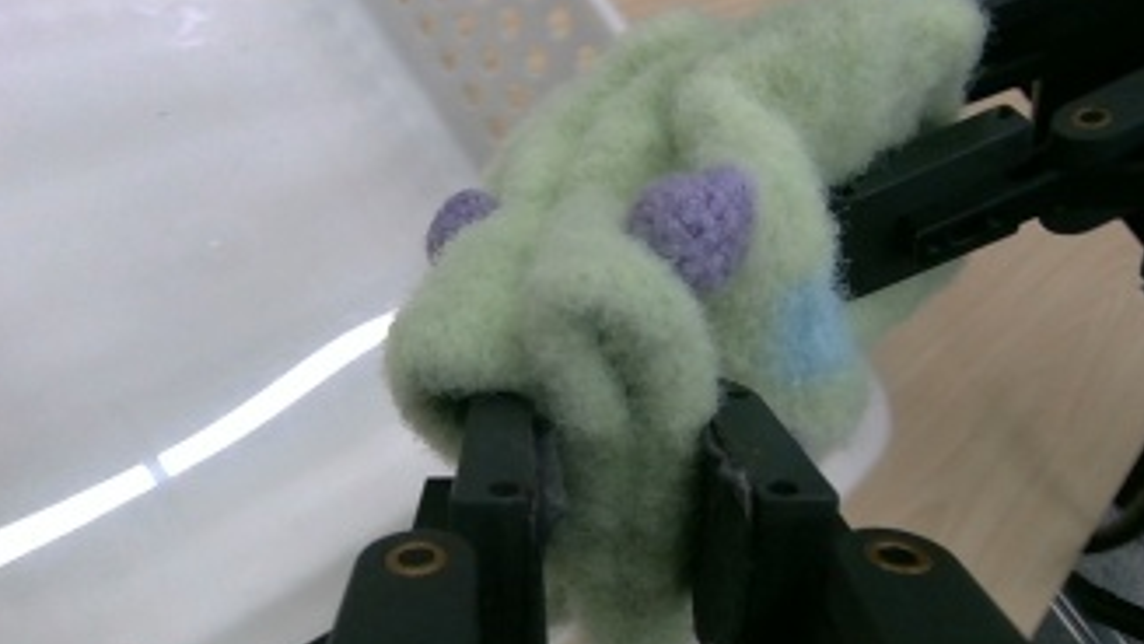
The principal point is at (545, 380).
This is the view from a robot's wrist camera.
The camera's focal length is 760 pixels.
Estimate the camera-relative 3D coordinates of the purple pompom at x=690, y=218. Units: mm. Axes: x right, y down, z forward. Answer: (16, -17, 82)
